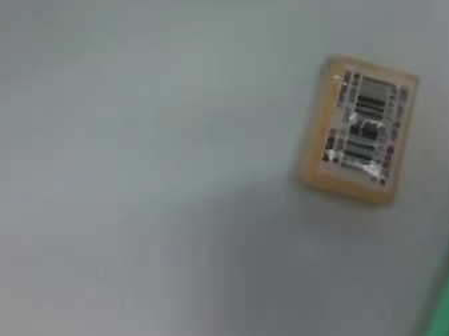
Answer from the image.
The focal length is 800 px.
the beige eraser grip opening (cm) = 2
